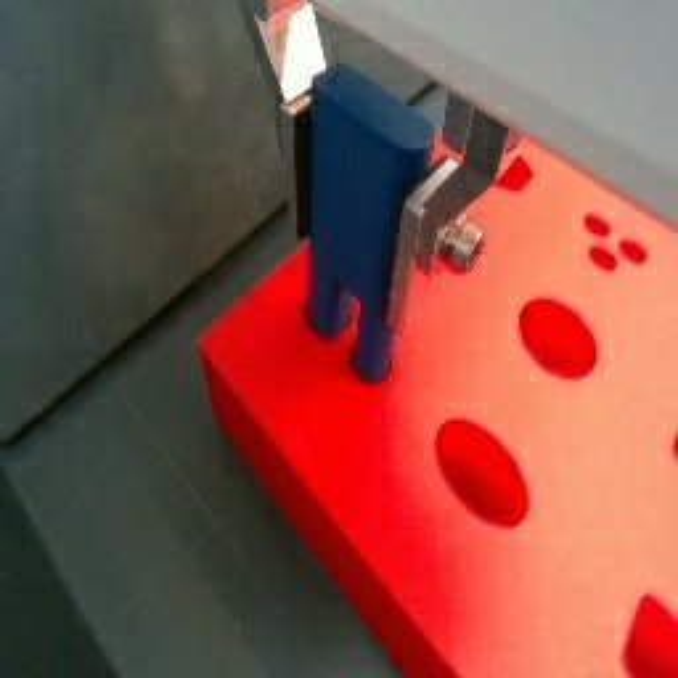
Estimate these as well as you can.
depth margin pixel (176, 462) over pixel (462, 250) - 9 centimeters
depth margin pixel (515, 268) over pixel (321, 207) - 7 centimeters
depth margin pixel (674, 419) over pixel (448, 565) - 3 centimeters
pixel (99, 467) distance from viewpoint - 19 centimeters
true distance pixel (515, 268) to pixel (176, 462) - 18 centimeters
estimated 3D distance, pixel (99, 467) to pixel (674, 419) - 25 centimeters
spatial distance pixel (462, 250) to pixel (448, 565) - 8 centimeters
